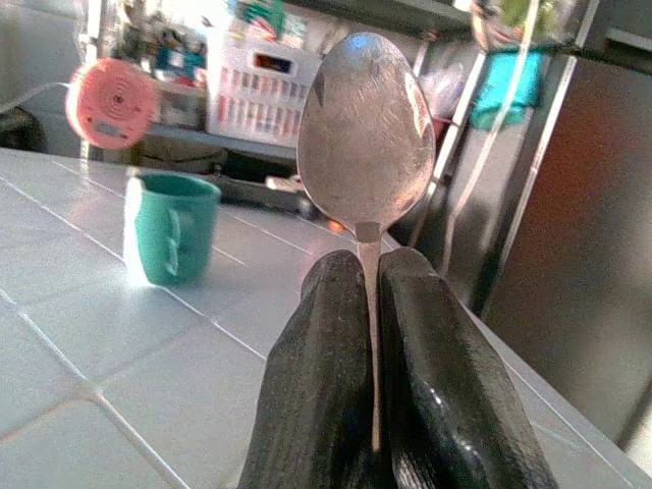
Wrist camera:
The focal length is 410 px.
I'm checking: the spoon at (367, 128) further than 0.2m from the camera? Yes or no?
No.
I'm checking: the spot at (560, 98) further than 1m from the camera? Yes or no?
No.
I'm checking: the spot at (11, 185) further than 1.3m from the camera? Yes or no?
No.
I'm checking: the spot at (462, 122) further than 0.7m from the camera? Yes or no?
Yes.
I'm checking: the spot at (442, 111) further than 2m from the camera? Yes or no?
No.
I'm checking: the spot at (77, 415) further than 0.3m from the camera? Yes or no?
No.
